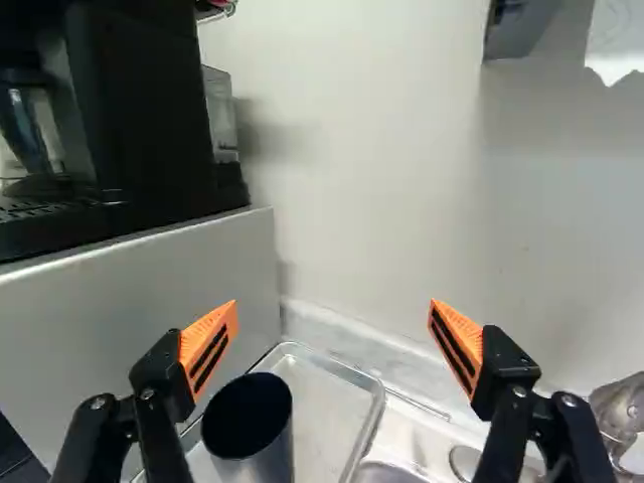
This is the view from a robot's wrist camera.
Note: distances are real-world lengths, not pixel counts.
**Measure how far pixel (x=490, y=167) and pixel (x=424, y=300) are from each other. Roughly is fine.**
222 mm

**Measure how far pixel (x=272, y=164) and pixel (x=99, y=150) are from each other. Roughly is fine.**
274 mm

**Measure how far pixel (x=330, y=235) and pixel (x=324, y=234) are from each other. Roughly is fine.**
13 mm

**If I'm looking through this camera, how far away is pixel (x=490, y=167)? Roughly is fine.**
Depth: 311 mm.

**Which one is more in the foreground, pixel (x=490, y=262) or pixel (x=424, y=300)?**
Pixel (x=490, y=262), by the look of it.

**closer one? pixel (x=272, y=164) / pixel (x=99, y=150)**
Pixel (x=99, y=150) is closer to the camera.

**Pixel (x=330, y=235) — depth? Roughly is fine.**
It's roughly 460 mm from the lens.

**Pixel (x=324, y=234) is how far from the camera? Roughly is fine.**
Estimated at 466 mm.

